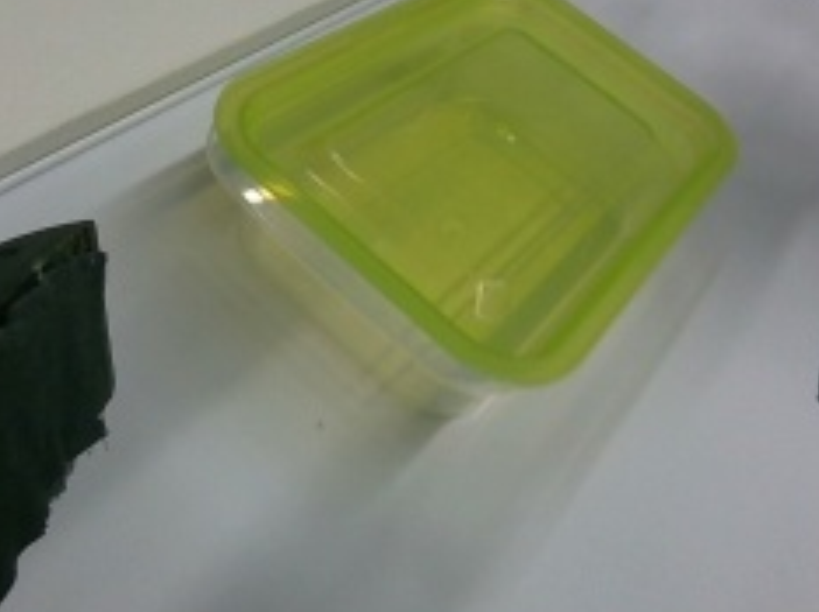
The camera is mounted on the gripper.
- i wonder if the container located at (470, 162) is wider than 30 cm
- no
